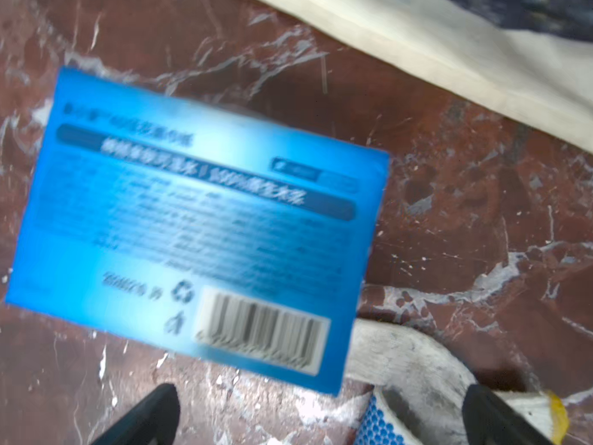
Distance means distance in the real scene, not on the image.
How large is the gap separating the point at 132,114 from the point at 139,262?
51 mm

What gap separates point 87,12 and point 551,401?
1.116ft

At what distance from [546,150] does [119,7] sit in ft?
0.90

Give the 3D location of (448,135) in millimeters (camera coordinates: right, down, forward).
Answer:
(93, -49, 171)

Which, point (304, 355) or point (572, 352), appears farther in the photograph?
point (572, 352)

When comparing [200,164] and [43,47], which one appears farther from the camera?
[43,47]

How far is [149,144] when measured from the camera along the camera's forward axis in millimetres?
113

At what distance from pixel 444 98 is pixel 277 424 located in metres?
0.21

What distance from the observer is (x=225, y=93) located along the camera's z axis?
0.601 ft

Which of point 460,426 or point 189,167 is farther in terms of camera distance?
point 460,426

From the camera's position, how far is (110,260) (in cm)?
11.3

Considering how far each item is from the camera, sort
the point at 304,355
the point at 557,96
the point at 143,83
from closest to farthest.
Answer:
the point at 304,355 → the point at 557,96 → the point at 143,83

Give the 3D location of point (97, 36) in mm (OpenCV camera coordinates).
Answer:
(-121, -106, 191)

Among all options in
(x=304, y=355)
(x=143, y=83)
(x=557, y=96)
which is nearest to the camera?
(x=304, y=355)

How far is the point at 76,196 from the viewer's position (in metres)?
0.12

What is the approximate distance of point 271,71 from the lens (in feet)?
0.59

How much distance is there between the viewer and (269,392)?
175 mm

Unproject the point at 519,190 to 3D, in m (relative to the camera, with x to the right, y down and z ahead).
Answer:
(0.136, -0.018, 0.166)

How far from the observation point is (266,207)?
4.27 inches

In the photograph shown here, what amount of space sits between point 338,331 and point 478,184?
129mm

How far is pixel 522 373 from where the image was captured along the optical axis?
0.16 metres

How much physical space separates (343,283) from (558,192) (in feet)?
0.52

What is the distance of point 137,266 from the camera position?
11.2 cm
